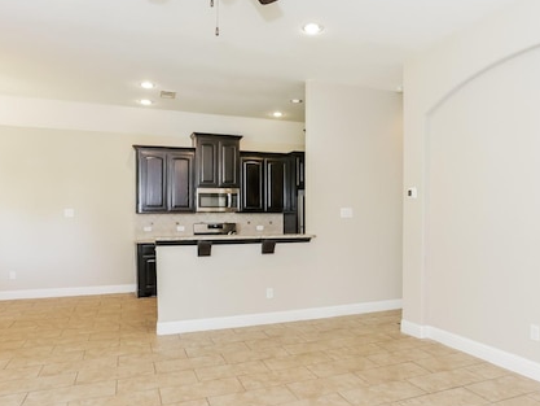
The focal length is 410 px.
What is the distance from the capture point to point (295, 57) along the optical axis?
4.23m

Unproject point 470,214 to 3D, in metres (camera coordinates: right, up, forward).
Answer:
(1.79, -0.10, 3.51)

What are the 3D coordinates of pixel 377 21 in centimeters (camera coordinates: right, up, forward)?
(90, 151, 335)

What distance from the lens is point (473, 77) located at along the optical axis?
344cm

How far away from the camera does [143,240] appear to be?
6288mm

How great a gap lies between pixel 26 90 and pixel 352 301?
5.17 m

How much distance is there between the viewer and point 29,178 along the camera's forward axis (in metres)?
6.32

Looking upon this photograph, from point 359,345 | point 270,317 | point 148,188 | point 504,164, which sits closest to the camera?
point 504,164

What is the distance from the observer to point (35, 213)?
634 cm

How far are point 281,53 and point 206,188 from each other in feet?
9.46

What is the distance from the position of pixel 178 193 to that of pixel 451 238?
417 cm

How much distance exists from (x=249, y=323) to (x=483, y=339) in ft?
7.90

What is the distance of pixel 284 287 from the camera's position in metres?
4.78

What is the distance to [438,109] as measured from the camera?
3.86m

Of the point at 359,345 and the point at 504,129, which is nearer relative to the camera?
the point at 504,129

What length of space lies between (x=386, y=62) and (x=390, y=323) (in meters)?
2.87

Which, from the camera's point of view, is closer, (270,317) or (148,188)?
(270,317)

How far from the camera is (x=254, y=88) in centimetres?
542

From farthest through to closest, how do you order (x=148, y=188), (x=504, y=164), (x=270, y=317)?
1. (x=148, y=188)
2. (x=270, y=317)
3. (x=504, y=164)

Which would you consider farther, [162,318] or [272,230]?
[272,230]

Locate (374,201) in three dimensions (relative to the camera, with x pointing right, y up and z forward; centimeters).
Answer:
(134, 2, 512)

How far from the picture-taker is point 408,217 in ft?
13.7

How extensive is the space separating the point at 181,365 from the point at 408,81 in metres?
3.47
